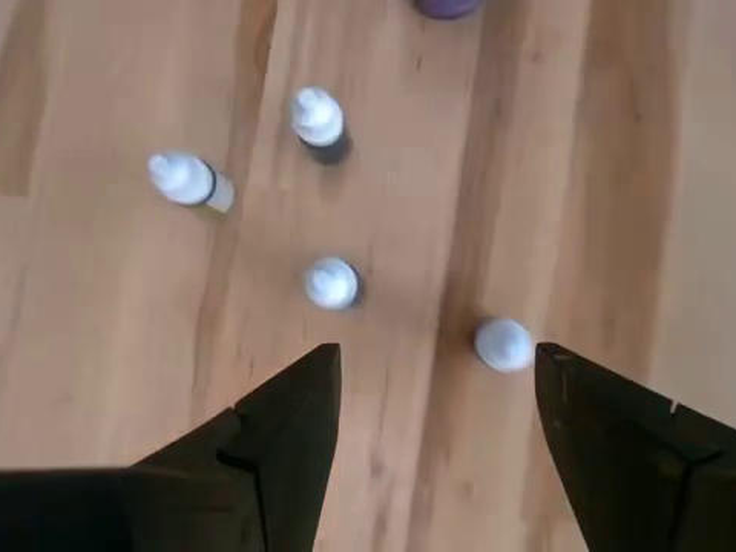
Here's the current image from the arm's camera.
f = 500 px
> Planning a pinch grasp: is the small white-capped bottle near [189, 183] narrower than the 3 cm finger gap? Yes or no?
yes
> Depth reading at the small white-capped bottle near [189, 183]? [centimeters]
17.2
